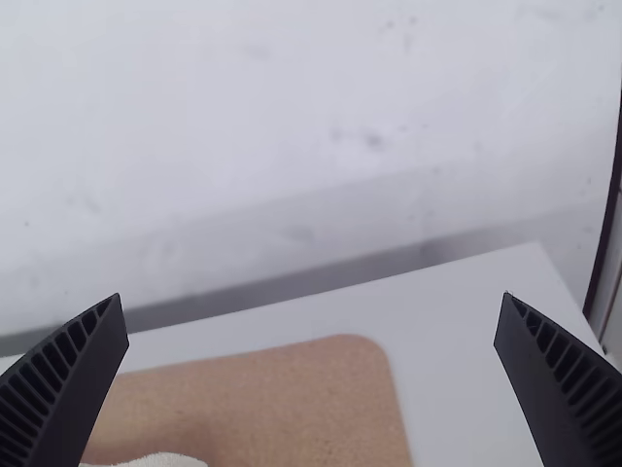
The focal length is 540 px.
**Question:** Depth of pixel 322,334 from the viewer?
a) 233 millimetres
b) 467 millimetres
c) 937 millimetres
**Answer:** b) 467 millimetres

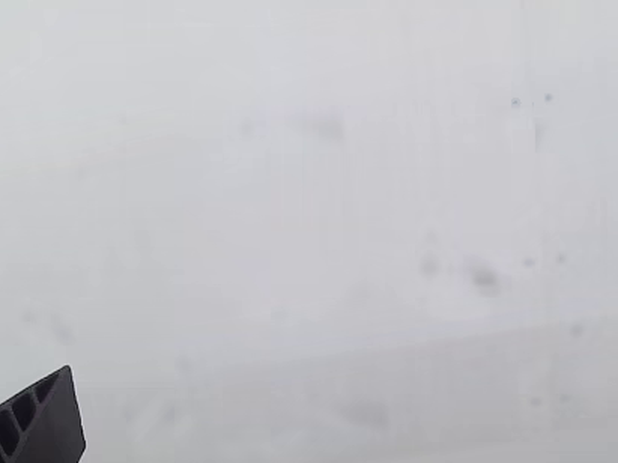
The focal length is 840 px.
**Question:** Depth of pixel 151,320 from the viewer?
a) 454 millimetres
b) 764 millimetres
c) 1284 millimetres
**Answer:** b) 764 millimetres

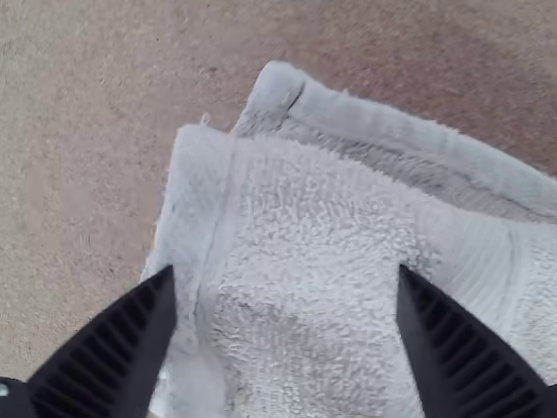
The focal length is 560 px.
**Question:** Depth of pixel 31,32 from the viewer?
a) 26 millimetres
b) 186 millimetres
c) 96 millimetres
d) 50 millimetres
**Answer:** b) 186 millimetres

